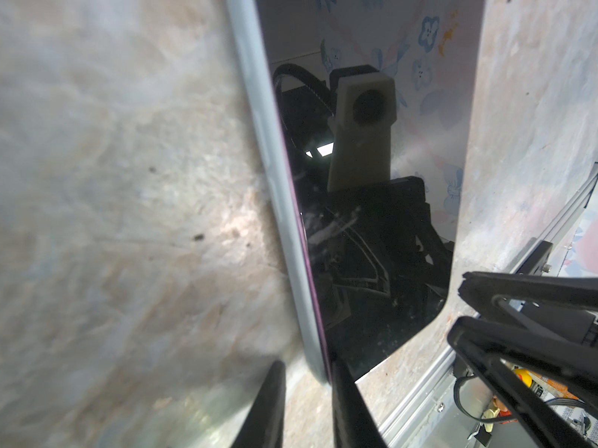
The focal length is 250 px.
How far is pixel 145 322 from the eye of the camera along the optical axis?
0.200ft

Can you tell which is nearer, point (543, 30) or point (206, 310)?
point (206, 310)

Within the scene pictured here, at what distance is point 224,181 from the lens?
0.061 m

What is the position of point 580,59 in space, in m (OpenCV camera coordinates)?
(0.200, -0.109, 0.174)

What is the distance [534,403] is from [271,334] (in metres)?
0.100

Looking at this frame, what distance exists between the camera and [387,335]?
0.109 m

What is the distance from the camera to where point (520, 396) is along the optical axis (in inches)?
3.50

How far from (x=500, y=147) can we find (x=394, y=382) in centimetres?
15.6

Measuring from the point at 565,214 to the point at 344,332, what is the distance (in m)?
0.426

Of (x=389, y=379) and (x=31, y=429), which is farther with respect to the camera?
(x=389, y=379)

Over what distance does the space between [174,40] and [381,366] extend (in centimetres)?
16.7

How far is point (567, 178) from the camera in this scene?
27.2cm

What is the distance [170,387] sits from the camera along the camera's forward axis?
2.78 inches

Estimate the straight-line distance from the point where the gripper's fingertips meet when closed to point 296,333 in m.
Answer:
0.014

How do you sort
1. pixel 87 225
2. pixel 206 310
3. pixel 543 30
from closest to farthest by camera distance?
1. pixel 87 225
2. pixel 206 310
3. pixel 543 30

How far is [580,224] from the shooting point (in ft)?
1.423

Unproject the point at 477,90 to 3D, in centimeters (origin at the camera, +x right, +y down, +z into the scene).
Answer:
(8.1, -5.7, 11.2)

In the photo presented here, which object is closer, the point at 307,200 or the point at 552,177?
the point at 307,200

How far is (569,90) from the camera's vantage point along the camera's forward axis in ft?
0.595

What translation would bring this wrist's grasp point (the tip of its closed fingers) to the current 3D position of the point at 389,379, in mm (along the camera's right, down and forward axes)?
(57, 43, 68)

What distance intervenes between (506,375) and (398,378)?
0.091 meters

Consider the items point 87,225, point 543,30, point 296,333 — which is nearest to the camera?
point 87,225

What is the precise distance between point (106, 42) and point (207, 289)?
0.168ft

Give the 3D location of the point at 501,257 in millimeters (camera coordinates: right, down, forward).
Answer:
(186, 29, 223)

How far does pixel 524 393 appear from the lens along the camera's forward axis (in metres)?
0.090

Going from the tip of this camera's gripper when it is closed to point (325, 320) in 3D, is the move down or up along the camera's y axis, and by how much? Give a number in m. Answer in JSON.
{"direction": "up", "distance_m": 0.022}

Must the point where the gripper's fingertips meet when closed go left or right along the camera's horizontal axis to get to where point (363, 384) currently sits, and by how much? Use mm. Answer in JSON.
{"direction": "right", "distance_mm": 35}
